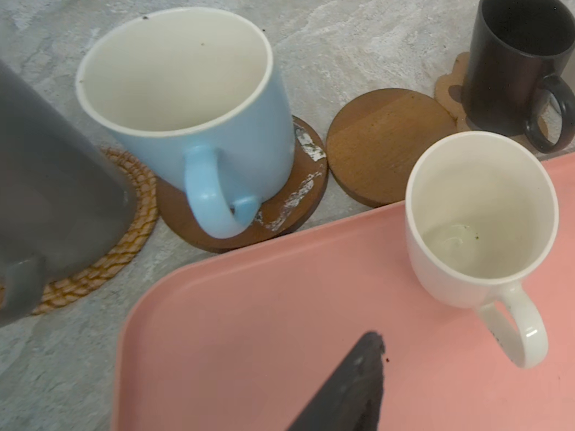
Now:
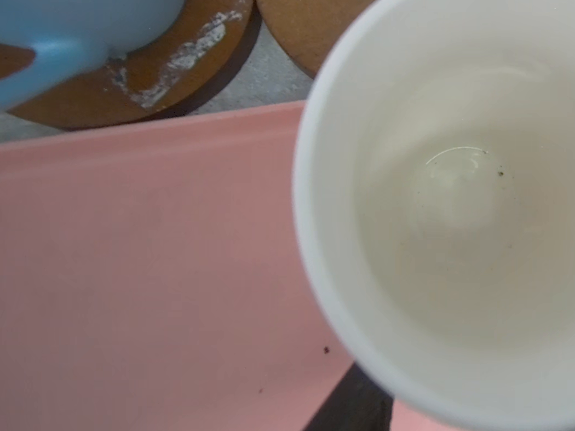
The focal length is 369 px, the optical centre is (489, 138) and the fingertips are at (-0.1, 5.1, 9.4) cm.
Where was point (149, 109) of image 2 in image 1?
[275, 231]
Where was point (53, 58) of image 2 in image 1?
[243, 207]
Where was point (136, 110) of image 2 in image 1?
[268, 233]
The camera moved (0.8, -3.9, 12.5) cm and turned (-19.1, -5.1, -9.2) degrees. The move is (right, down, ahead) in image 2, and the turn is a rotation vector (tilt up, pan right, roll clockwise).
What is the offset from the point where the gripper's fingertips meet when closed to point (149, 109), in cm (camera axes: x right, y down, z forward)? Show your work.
Match in image 1: (275, 231)
Lens distortion: small
Without the rotation = (275, 231) rotated by (19.1, 5.1, 9.2) degrees = (317, 74)
Parallax in x = 317 − 149 = 168 px
Pixels from centre = 317 − 489 = -172 px
Depth = (focal length × move right − pixels from centre × move ahead) ÷ parallax = (369 × 0.8 − (-172) × 12.5) ÷ 168 = (295.2 − (-2150)) ÷ 168 = 2445.2 ÷ 168 = 14.6 cm
Right of the camera = (x − centre x) × depth ÷ focal length = (149 − 489) × 14.6 ÷ 369 = -13.5 cm
Down from the camera = (y − centre y) × depth ÷ focal length = (109 − 138) × 14.6 ÷ 369 = -1.1 cm
From the fingertips = (right, down, depth) − fingertips = (-13.5, -1.1, 14.6) − (-0.1, 5.1, 9.4) = (-13.4, -6.2, 5.2) cm
Between the fingers? no
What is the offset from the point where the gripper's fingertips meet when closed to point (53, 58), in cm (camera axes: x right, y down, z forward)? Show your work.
Match in image 1: (243, 207)
Lens distortion: small
Without the rotation = (243, 207) rotated by (19.1, 5.1, 9.2) degrees = (288, 47)
Parallax in x = 288 − 53 = 235 px
Pixels from centre = 288 − 489 = -201 px
Depth = (focal length × move right − pixels from centre × move ahead) ÷ parallax = (369 × 0.8 − (-201) × 12.5) ÷ 235 = (295.2 − (-2512.5)) ÷ 235 = 2807.7 ÷ 235 = 11.9 cm
Right of the camera ≈ -14.0 cm
Down from the camera ≈ -2.4 cm
From the fingertips = (right, down, depth) − fingertips = (-14.0, -2.4, 11.9) − (-0.1, 5.1, 9.4) = (-13.9, -7.5, 2.5) cm
Between the fingers? no
